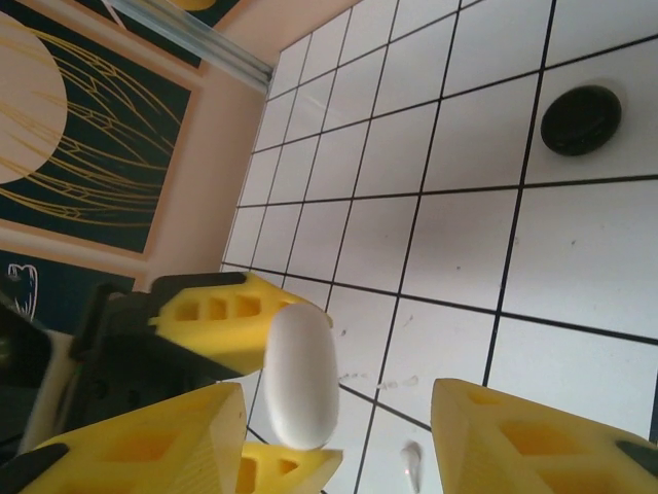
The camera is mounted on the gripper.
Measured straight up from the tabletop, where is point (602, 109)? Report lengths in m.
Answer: 0.018 meters
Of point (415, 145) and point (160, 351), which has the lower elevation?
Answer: point (415, 145)
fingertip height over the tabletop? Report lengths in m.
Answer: 0.225 meters
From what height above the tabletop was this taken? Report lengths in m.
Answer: 0.291 meters
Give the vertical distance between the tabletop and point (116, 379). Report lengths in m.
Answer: 0.247 meters
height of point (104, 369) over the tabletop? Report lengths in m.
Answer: 0.252 meters
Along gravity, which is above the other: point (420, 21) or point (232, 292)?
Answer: point (232, 292)
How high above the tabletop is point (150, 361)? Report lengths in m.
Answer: 0.235 meters
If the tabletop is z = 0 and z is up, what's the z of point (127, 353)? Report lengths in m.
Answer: 0.244 meters
